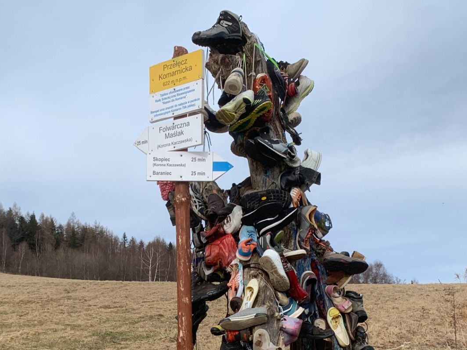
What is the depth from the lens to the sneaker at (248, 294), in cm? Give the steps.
Edges: (254, 278), (246, 309)
Actual size parallel to the image plane: about 25.3 cm
Size in the image = sqrt((254 - 246)^2 + (309 - 278)^2) = 32 px
Focal length: about 460 px
Depth = focal length * actual size / size in the image = 460 * 25.3 / 32 = 363.7 cm
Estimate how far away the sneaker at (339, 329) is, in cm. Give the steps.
Edges: (329, 308), (348, 346)
Actual size parallel to the image plane: about 37.9 cm
Size in the image = sqrt((348 - 329)^2 + (346 - 308)^2) = 42 px
Depth = focal length * actual size / size in the image = 460 * 37.9 / 42 = 415.1 cm
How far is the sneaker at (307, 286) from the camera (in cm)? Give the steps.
Edges: (315, 275), (307, 297)
Actual size parallel to the image plane: about 20.7 cm
Size in the image = sqrt((315 - 307)^2 + (297 - 275)^2) = 23 px
Depth = focal length * actual size / size in the image = 460 * 20.7 / 23 = 414.0 cm
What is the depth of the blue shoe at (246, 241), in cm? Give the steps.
Edges: (249, 225), (245, 261)
Actual size parallel to the image plane: about 30.0 cm
Size in the image = sqrt((249 - 245)^2 + (261 - 225)^2) = 36 px
Depth = focal length * actual size / size in the image = 460 * 30.0 / 36 = 383.3 cm
